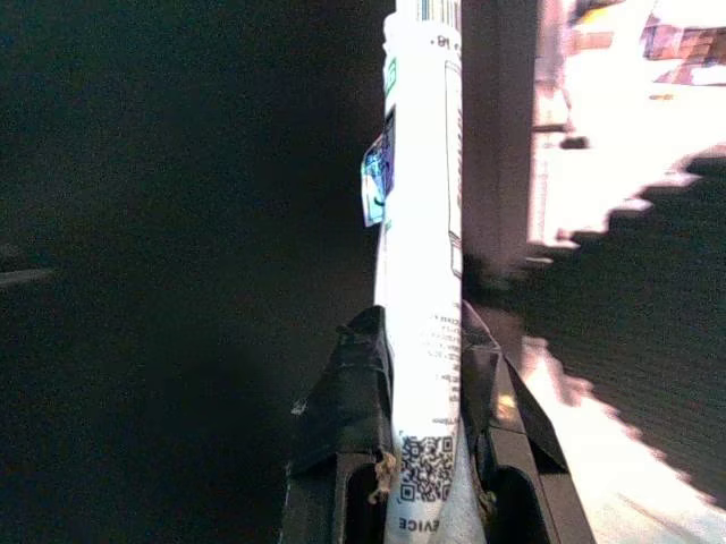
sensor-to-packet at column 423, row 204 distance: 8.3 cm
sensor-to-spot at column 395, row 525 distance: 7.0 cm
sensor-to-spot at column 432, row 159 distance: 8.5 cm
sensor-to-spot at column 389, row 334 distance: 7.9 cm
